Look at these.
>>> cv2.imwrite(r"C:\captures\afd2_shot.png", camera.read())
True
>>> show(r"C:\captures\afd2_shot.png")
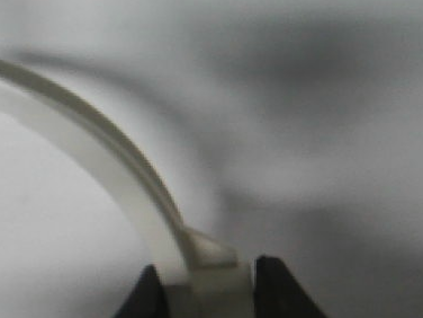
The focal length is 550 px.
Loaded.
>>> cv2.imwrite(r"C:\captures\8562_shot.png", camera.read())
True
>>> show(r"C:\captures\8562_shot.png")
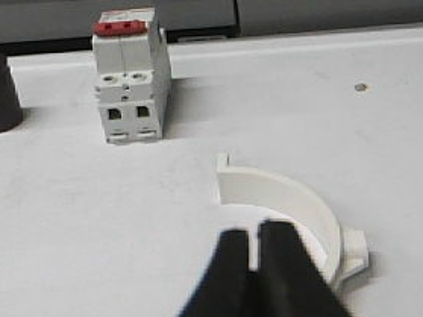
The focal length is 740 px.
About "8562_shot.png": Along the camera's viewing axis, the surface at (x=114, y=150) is 19 inches out.
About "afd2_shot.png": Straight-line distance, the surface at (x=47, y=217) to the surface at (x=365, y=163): 4 inches.
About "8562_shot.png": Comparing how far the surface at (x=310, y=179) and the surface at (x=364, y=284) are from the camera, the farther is the surface at (x=310, y=179).
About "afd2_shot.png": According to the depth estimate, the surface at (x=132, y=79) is 6 inches from the camera.
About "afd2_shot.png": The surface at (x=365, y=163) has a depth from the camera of 6 inches.
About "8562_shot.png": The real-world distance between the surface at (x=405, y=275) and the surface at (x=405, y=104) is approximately 6 inches.
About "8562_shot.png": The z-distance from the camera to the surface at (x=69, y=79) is 22 inches.
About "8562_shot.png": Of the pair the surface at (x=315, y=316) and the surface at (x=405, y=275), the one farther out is the surface at (x=405, y=275).
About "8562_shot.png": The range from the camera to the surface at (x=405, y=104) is 19 inches.
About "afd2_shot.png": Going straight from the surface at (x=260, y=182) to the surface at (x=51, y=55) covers 3 inches.
